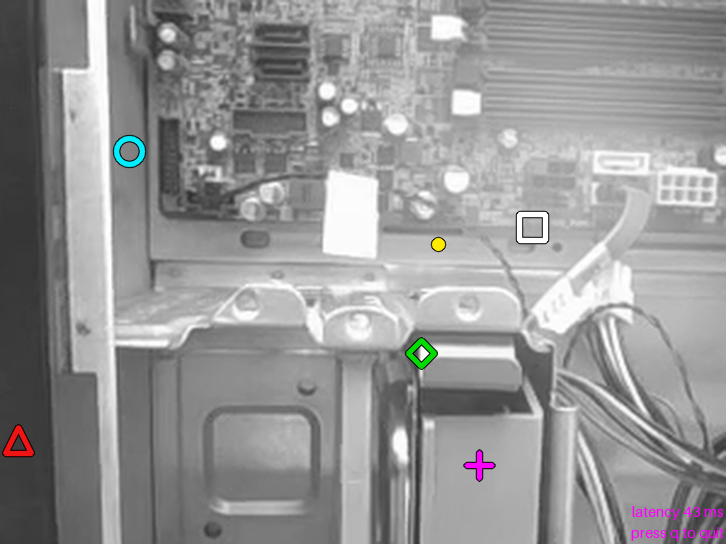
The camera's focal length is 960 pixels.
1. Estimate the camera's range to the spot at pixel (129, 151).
28.4 cm.
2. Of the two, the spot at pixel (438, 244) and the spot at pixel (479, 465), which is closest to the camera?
The spot at pixel (479, 465).
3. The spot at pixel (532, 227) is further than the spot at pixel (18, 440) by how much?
16.2 cm.
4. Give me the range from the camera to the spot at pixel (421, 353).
16.2 cm.
